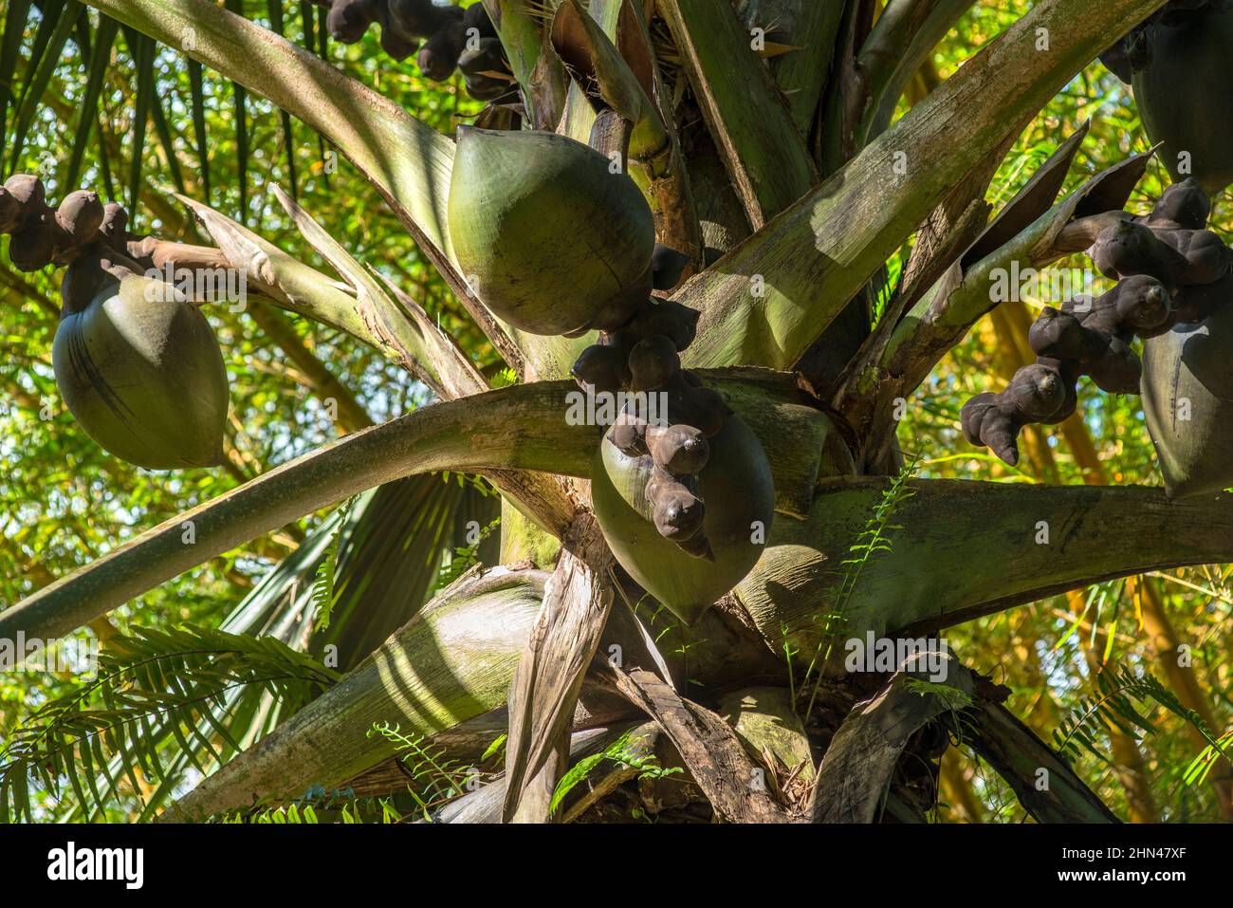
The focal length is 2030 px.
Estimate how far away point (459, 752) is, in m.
4.013
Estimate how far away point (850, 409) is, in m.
4.080
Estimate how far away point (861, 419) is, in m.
4.088
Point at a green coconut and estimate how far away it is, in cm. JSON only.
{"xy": [547, 231], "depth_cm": 315.7}
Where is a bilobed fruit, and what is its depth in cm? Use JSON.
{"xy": [719, 527], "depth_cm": 337.5}
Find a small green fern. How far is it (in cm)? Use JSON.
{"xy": [857, 565], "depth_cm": 386.0}
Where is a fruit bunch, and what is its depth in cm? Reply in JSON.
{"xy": [670, 427], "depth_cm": 325.7}
